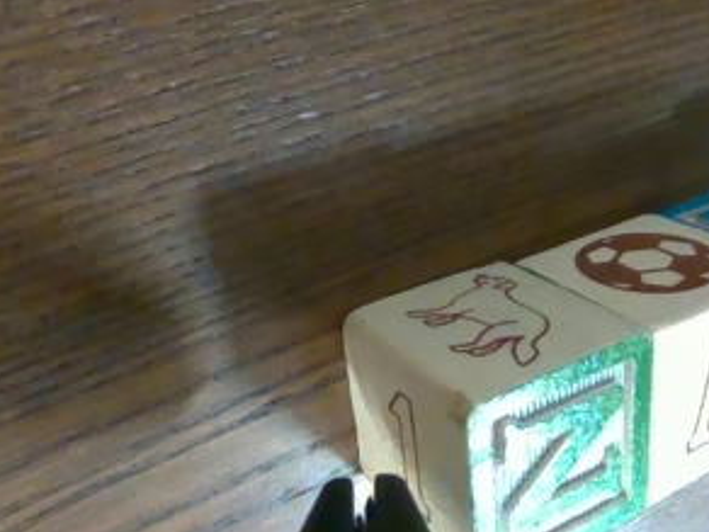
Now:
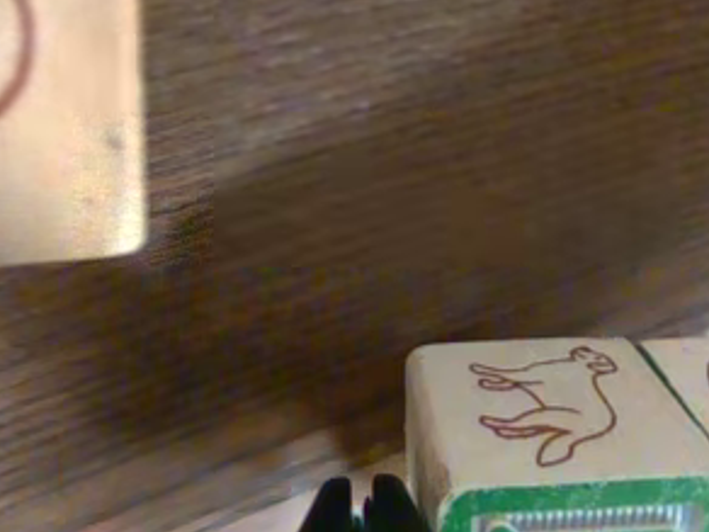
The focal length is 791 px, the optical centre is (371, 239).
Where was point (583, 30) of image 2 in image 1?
[397, 2]
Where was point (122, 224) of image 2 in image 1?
out of view
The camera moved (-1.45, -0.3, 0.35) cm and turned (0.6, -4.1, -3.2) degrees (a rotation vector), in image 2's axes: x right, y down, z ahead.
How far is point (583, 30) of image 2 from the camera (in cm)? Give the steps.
Match in image 1: (397, 2)
Lens distortion: small
With the camera's turn undone = (397, 2) rotated by (-0.6, 4.1, 3.2) degrees = (467, 13)
Shift in x = 467 - 583 = -116 px
Pixels from centre = 467 - 371 = 96 px
Depth = (focal length * move right - pixels from centre * move ahead) / shift = (791 * (-1.45) - 96 * 0.35) / (-116) = (-1146.95 - 33.6) / (-116) = -1180.55 / (-116) = 10.2 cm
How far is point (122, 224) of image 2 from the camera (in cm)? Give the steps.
Match in image 1: out of view, so can't triangulate
Depth by eye ≈ 5.3 cm
